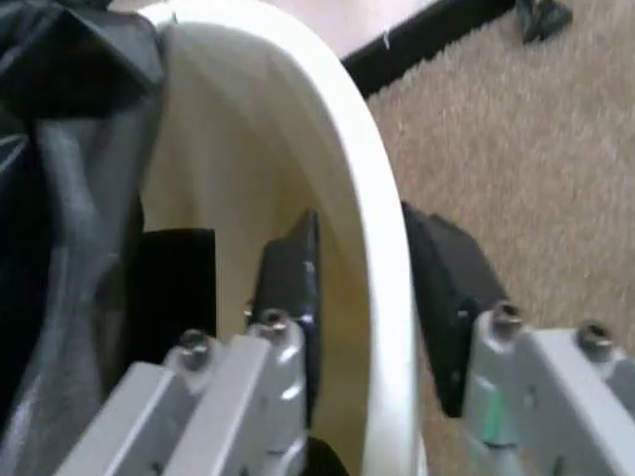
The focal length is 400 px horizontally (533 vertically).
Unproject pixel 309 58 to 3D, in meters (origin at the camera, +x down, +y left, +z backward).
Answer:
(-0.048, 0.003, -0.139)

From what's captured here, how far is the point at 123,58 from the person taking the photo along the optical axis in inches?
6.09

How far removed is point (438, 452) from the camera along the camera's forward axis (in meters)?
0.32

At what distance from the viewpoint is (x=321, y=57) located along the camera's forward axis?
0.14 m

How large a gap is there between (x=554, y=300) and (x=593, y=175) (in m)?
0.10

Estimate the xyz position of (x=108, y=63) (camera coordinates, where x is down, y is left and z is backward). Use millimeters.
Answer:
(-52, 83, -154)

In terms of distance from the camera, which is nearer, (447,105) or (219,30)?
(219,30)

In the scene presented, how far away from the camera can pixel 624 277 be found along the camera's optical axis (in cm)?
31.7

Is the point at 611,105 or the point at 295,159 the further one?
the point at 611,105

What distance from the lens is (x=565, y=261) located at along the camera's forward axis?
33.8cm

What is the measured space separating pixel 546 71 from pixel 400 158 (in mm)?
167

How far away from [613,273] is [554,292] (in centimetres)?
4.6

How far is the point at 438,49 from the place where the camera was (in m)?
0.47

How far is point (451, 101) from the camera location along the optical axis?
1.446 feet

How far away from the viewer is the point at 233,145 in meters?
0.19

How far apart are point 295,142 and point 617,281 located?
0.30 m

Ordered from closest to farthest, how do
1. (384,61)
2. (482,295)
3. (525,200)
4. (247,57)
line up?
1. (482,295)
2. (247,57)
3. (525,200)
4. (384,61)

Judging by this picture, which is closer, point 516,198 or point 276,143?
point 276,143

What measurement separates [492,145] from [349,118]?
1.079 feet

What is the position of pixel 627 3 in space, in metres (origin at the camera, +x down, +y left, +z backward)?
(-0.186, -0.327, -0.408)

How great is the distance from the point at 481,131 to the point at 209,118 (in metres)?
0.32

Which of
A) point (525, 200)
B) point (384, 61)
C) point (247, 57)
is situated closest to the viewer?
point (247, 57)

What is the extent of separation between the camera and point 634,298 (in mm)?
310
